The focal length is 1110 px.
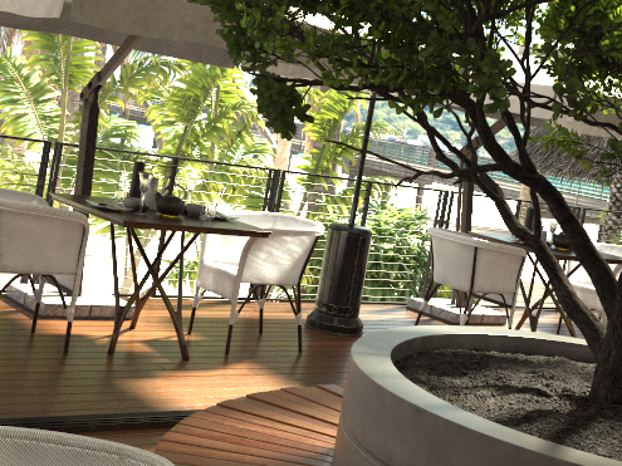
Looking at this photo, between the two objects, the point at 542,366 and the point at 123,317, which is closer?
the point at 542,366

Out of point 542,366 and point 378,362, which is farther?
point 542,366

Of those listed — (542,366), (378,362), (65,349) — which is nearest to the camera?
(378,362)

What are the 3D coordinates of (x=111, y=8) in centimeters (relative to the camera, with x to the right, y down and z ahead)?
(-86, -97, 479)

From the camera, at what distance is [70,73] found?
13.4m

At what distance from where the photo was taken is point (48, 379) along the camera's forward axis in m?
5.43

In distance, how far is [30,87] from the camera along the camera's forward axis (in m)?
13.5

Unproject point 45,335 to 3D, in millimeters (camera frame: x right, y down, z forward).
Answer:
(-1441, 553, 6291)

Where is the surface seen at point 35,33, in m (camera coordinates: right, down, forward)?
(-3.26, -2.38, 13.33)

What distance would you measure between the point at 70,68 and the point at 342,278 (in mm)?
6884

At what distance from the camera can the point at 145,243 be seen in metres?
13.1

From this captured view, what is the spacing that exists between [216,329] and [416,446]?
4.73 metres

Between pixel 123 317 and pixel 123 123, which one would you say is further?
pixel 123 123

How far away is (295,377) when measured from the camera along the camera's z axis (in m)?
6.24

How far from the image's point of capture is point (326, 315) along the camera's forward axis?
7.64m

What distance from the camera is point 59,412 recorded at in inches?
195

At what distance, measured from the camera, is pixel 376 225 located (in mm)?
15208

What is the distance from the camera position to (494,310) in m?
9.17

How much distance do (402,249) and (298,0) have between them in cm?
1316

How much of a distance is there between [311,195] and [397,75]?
1422 cm

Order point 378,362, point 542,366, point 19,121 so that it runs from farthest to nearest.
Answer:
point 19,121 > point 542,366 > point 378,362

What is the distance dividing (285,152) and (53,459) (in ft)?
98.0

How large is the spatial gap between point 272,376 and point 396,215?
9468 millimetres
